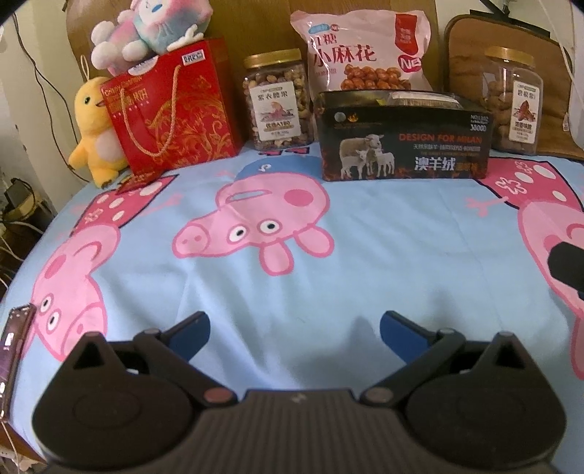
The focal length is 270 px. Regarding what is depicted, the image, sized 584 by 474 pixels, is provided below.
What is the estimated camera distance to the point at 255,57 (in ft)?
1.003

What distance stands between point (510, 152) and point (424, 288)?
0.327m

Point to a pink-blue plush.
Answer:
(149,26)

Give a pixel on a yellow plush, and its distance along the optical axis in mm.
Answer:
(93, 134), 359 mm

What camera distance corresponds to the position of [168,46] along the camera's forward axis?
0.910 ft

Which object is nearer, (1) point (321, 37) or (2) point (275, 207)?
(2) point (275, 207)

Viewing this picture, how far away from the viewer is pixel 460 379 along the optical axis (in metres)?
0.057

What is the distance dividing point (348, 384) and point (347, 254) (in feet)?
0.328

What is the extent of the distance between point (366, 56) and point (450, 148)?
203mm

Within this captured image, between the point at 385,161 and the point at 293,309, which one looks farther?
the point at 385,161

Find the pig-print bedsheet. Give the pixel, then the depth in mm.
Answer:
[328, 284], 186 mm

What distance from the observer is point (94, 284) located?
218mm

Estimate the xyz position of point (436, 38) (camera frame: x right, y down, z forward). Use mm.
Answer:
(248, -383, 327)

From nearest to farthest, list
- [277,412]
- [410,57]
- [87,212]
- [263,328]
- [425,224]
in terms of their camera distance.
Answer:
1. [277,412]
2. [263,328]
3. [425,224]
4. [410,57]
5. [87,212]

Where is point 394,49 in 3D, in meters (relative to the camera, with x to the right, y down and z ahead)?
(0.148, -0.310, 0.315)

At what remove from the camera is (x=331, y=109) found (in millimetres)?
235

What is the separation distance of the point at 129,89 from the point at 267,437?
1.524 ft

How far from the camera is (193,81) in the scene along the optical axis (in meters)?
0.310

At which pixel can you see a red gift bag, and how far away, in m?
(175, 109), 0.336 m

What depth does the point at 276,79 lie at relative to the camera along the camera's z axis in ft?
1.065

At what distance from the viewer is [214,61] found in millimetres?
297
